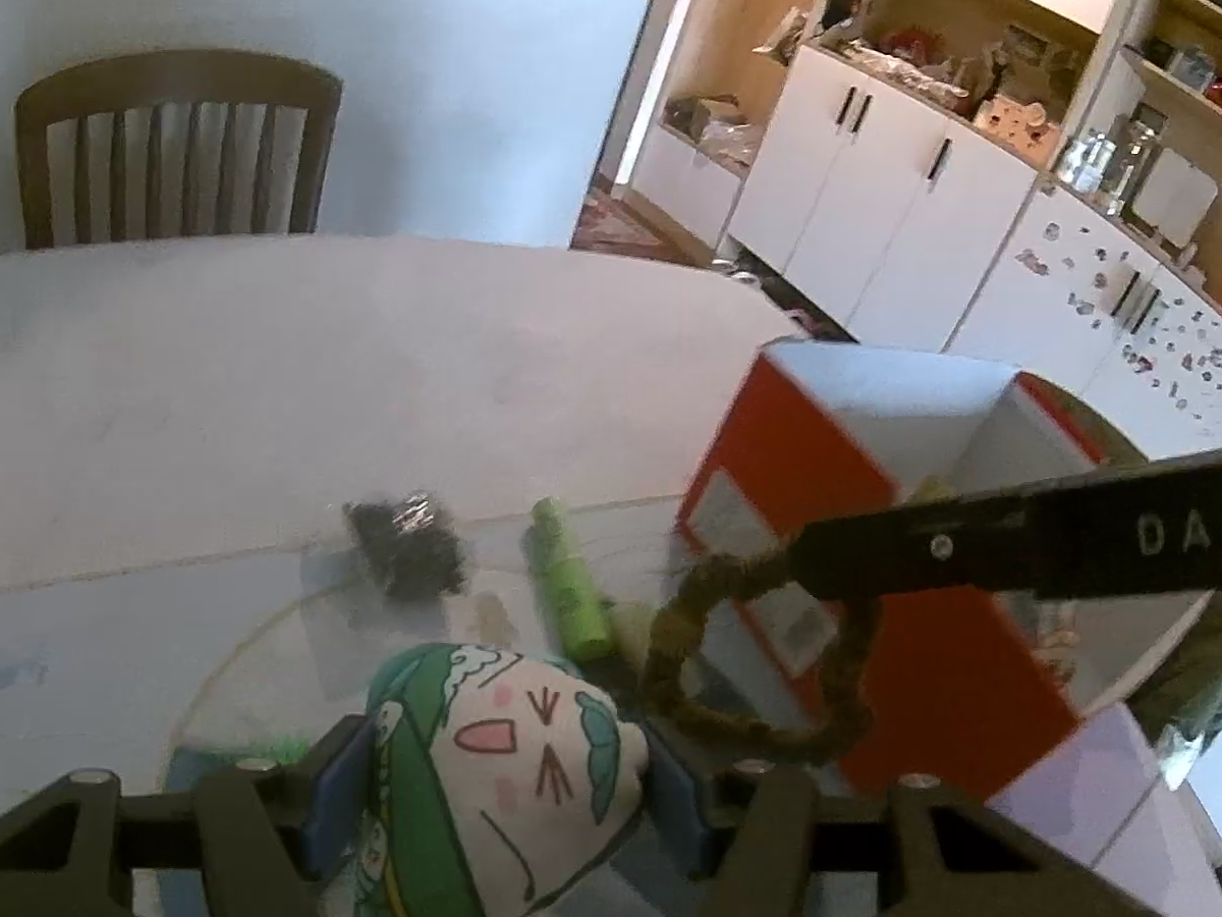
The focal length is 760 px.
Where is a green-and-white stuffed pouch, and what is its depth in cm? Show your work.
Position in the image: (507, 768)
Endpoints: (371, 789), (639, 809)
Span in the image = √((639 − 371)² + (809 − 789)²) = 269 px
Physical span ≈ 4.9 cm
Distance = focal length × physical span ÷ span in the image = 760 × 4.9 ÷ 269 = 13.8 cm
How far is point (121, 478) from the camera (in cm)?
31.4
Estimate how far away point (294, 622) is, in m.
0.288
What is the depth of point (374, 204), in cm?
118.4
